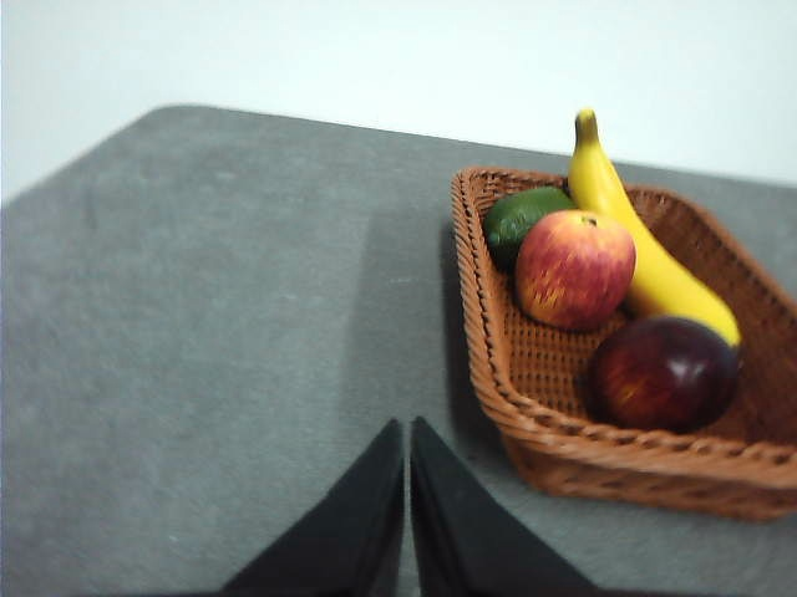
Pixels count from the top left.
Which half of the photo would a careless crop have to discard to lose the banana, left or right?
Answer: right
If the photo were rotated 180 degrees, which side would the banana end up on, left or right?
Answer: left
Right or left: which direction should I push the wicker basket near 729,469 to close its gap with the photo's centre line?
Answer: left
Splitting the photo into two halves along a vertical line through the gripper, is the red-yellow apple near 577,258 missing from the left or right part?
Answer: left
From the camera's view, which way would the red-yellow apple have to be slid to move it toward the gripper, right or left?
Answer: left
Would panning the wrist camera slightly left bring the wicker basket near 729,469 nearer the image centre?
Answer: no
